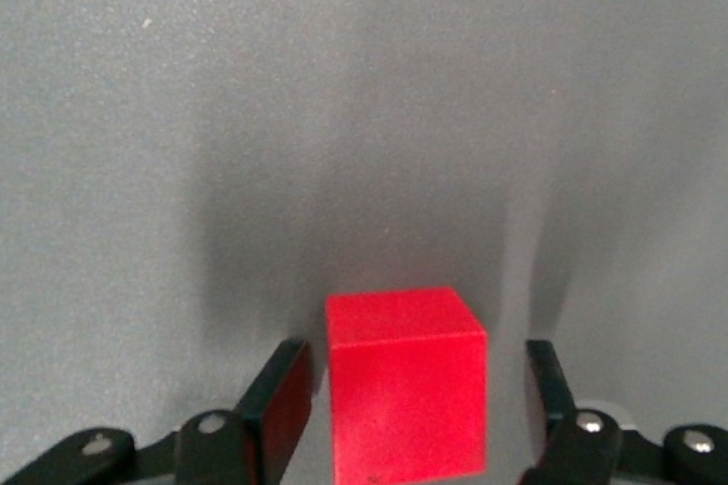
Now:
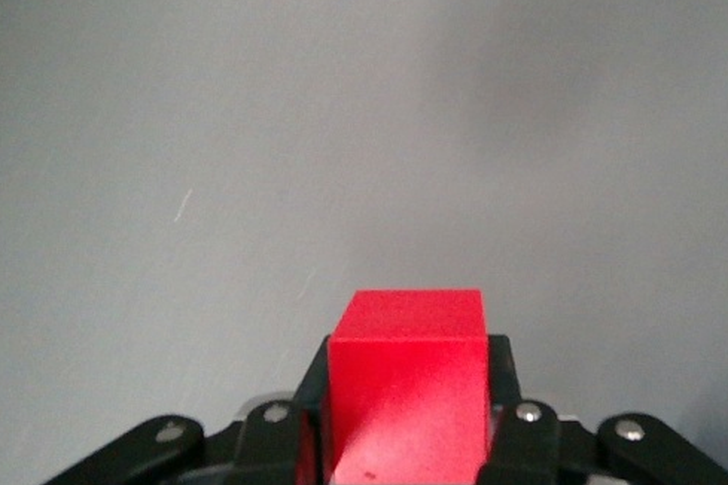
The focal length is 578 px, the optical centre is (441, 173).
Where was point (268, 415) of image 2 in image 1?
on the gripper
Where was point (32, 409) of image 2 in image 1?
out of view
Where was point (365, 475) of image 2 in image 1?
moved
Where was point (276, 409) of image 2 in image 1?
on the gripper
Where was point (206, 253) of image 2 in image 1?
out of view
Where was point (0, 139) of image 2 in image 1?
out of view
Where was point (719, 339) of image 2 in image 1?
out of view
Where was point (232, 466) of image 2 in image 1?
on the gripper
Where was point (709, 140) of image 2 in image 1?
out of view
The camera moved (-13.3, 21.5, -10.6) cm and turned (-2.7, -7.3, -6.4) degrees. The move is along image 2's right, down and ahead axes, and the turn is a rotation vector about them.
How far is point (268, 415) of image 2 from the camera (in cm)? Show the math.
Match in image 1: it moves with the camera, so can't triangulate
Depth by eye ≈ 11.7 cm
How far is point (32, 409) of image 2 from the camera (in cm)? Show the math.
Match in image 1: out of view, so can't triangulate
Depth by eye ≈ 28.0 cm
